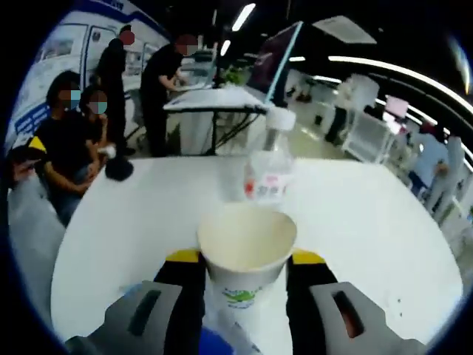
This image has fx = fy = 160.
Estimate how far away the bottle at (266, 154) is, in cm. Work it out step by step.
Actual size ≈ 5.0 cm
Edge pixels: (250, 153), (292, 158)
Size in pixels = √((292 - 250)² + (158 - 153)²) = 42 px
Depth = focal length · actual size / size in pixels = 160 · 5.0 / 42 = 19.0 cm
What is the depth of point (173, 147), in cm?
204.8
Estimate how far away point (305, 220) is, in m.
0.27
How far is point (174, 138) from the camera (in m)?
2.29
